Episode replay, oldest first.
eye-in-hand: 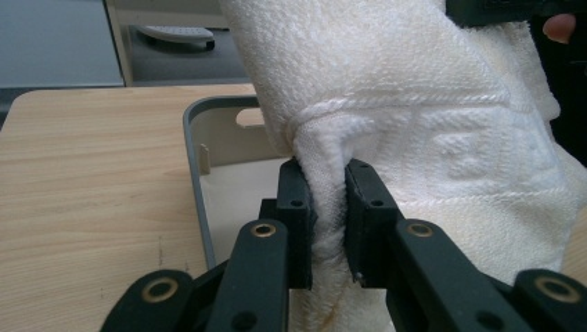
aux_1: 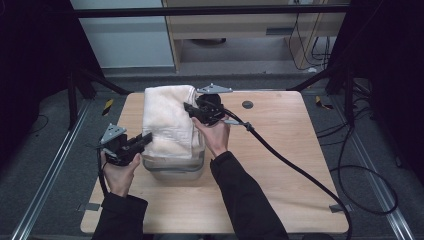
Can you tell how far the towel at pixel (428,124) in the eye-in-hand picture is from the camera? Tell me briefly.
Its depth is about 0.117 meters.

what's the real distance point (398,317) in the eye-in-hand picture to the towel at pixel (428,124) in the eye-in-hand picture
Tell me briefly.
Best guess: 0.074 meters.

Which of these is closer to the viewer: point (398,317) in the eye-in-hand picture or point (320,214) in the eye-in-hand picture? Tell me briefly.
The closer one is point (398,317) in the eye-in-hand picture.

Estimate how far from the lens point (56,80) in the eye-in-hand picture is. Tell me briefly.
1.180 meters or so.

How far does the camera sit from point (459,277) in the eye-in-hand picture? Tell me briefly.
Point (459,277) in the eye-in-hand picture sits about 0.055 meters away.

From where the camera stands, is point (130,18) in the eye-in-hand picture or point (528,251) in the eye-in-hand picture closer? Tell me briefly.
Point (528,251) in the eye-in-hand picture, it seems.

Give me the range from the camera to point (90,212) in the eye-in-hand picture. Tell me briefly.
The depth is 0.280 meters.

